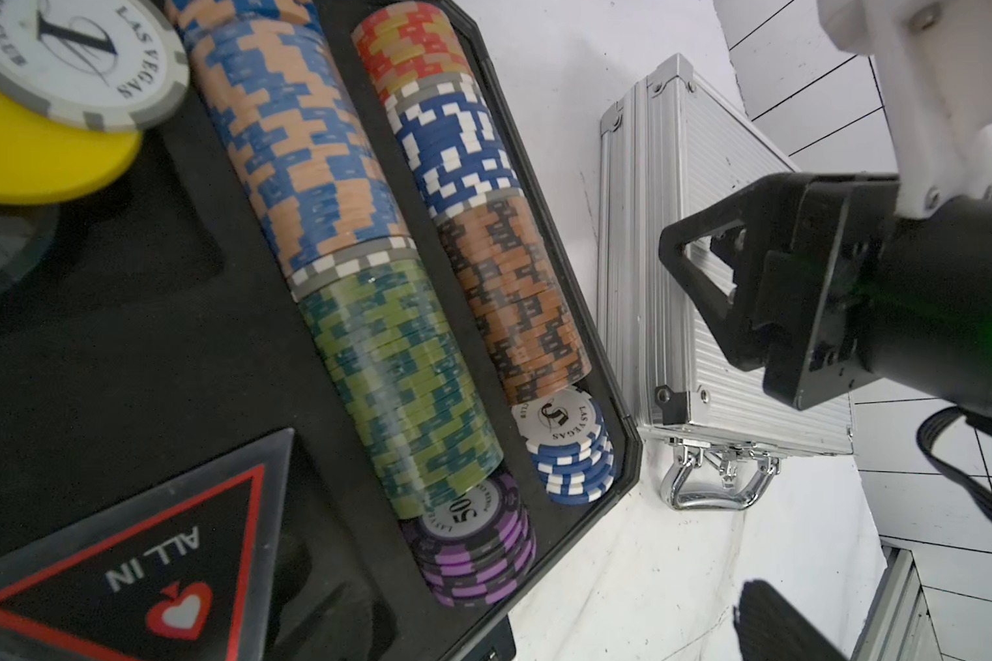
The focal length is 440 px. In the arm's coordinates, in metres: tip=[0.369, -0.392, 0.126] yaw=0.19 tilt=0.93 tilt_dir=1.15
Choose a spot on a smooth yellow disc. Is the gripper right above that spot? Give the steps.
Smooth yellow disc: pixel (57, 161)
Where the gripper would land: (438, 562)
Gap right in the image ≈ -0.096 m
Gap up in the image ≈ 0.088 m
Image right, in the arm's axes = (cos(yaw), sin(yaw)) = (cos(0.19), sin(0.19)) = (0.982, 0.189)
Image up, in the arm's axes = (-sin(yaw), cos(yaw)) = (-0.189, 0.982)
Move = gap right * image right + gap up * image up = -0.096 * (0.982, 0.189) + 0.088 * (-0.189, 0.982) = (-0.111, 0.068) m
Target = tip + move = (0.369, -0.392) + (-0.111, 0.068) = (0.258, -0.324) m
Distance to move = sqrt((-0.111)^2 + 0.068^2) = 0.130 m
Lined up (within 0.02 m)? 0.130 >= 0.02, so no
